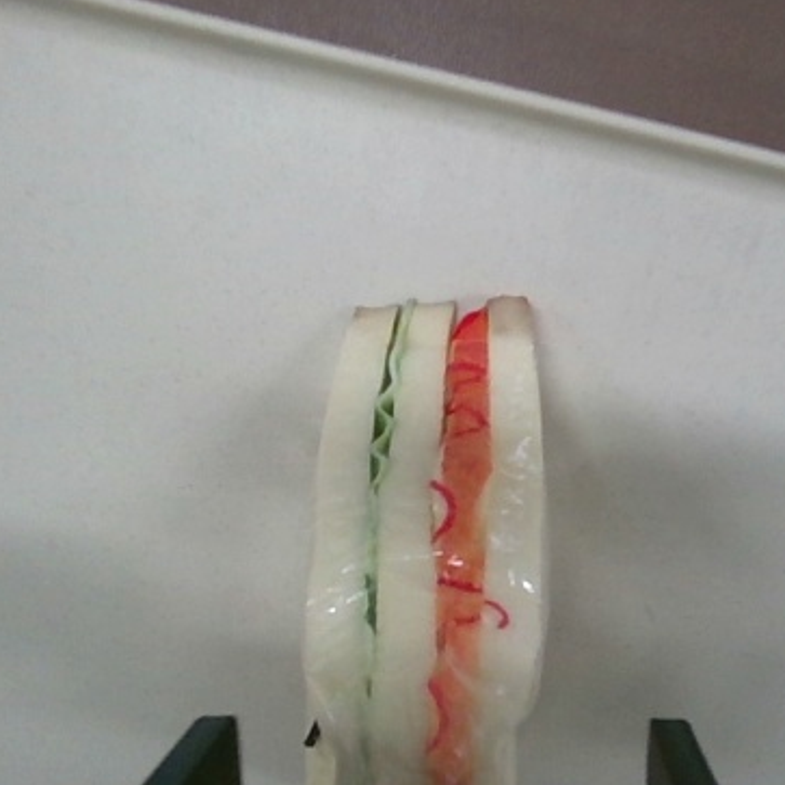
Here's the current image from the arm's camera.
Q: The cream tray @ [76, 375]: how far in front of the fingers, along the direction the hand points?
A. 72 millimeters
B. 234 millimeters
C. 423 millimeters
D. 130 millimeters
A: A
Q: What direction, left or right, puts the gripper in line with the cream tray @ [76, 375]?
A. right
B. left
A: B
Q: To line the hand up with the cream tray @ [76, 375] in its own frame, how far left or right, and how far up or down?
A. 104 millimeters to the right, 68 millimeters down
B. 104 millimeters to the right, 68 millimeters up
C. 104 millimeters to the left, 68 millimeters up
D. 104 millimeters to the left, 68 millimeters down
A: C
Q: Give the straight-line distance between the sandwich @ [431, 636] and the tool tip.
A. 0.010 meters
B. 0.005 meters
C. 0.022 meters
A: C
